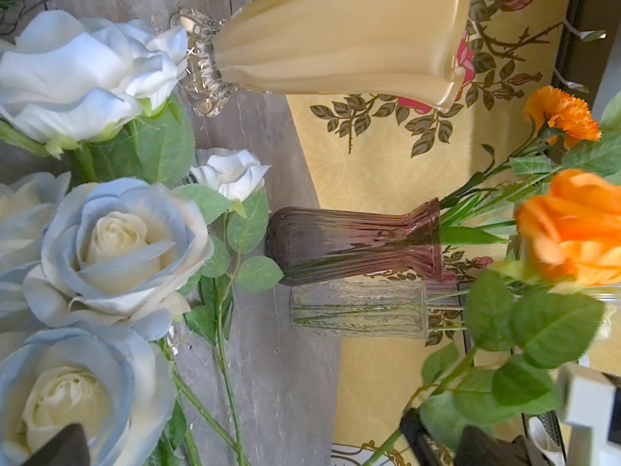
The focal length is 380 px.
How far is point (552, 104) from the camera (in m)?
0.358
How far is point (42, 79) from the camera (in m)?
0.151
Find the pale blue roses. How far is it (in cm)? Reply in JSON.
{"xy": [121, 244], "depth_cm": 16.7}
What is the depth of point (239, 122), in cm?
45.8
